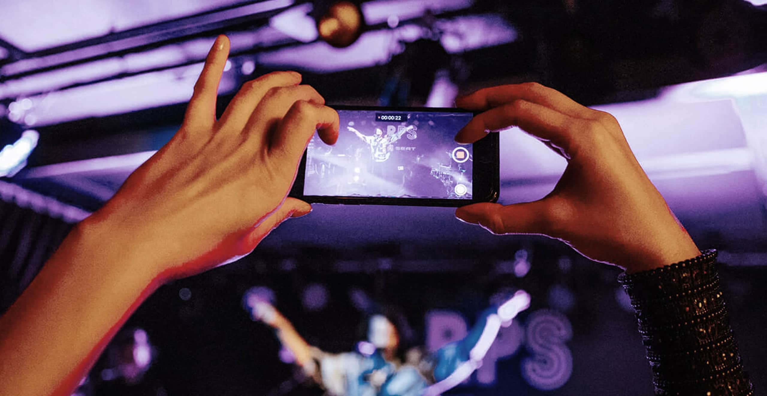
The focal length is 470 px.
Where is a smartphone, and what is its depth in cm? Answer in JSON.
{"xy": [399, 160], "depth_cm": 34.3}
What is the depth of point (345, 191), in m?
0.328
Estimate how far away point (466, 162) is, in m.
0.331
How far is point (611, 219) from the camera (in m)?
0.237
